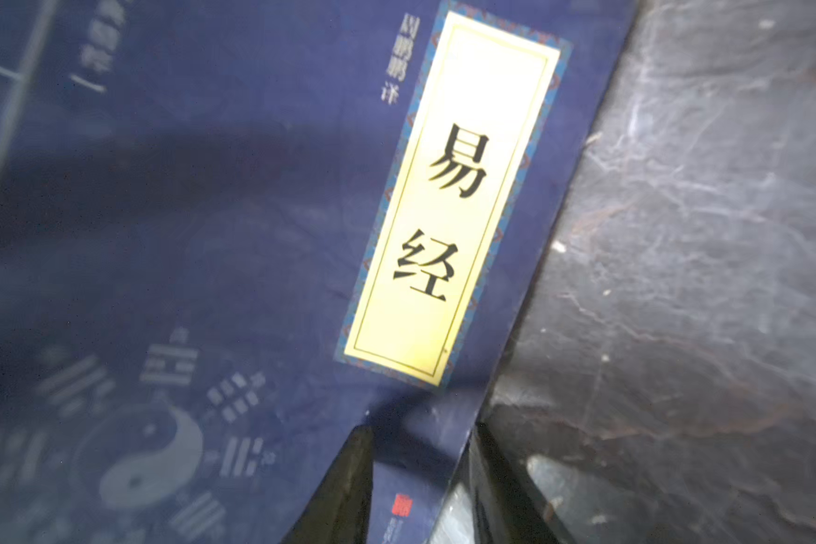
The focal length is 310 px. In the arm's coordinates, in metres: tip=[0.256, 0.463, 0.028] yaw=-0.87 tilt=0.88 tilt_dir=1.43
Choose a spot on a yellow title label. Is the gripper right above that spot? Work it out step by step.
Yellow title label: at (451, 210)
Going straight down, the gripper lands at: (418, 447)
Gap right in the image ≈ 0.020 m
Gap up in the image ≈ 0.063 m
Image right, in the arm's axes = (cos(yaw), sin(yaw)) = (cos(-0.87), sin(-0.87)) = (0.645, -0.764)
Image up, in the arm's axes = (-sin(yaw), cos(yaw)) = (0.764, 0.645)
Move = gap right × image right + gap up × image up = 0.020 × (0.645, -0.764) + 0.063 × (0.764, 0.645) = (0.061, 0.025) m
Goal = tip + move = (0.256, 0.463) + (0.061, 0.025) = (0.317, 0.488) m
Distance to move = √(0.061² + 0.025²) = 0.066 m
Lined up (within 0.02 m)? 0.066 ≥ 0.02, so no
